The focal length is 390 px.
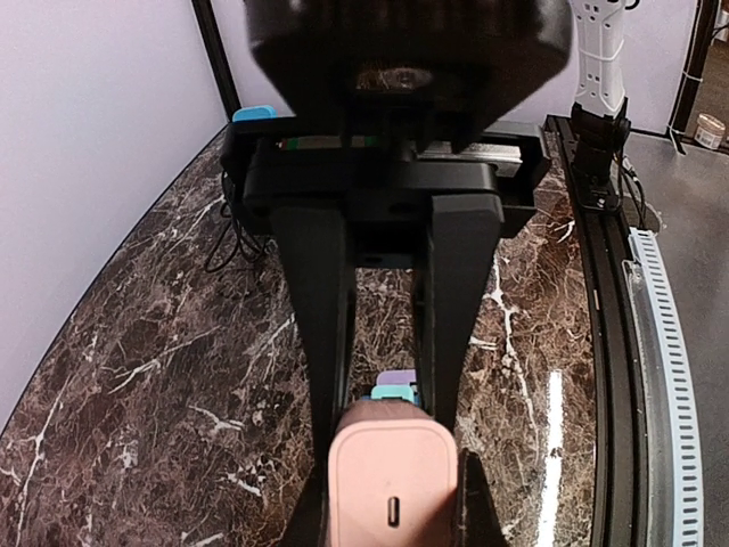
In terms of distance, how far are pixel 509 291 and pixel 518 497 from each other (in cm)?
23.0

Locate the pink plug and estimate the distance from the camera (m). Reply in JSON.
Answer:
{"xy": [393, 479], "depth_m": 0.075}

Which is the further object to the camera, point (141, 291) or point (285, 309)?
point (141, 291)

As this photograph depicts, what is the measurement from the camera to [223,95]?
84.8 cm

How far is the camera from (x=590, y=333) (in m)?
0.373

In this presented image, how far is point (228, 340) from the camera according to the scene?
1.427ft

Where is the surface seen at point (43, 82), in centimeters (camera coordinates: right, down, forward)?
(-47.0, -29.0, 40.8)

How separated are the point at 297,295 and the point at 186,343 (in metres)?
0.392

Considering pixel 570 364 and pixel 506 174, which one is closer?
pixel 506 174

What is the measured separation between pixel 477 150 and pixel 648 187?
2.026 ft

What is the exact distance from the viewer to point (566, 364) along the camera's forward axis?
356 mm

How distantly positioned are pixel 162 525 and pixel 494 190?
1.308ft

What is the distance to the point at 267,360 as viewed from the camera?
0.410 meters

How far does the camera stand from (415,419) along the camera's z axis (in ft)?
0.257

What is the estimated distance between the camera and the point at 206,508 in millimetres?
305

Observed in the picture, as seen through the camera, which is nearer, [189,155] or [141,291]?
[141,291]

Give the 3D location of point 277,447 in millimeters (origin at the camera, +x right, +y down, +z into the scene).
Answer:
(-74, 164, 343)

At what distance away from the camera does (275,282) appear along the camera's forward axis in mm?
485
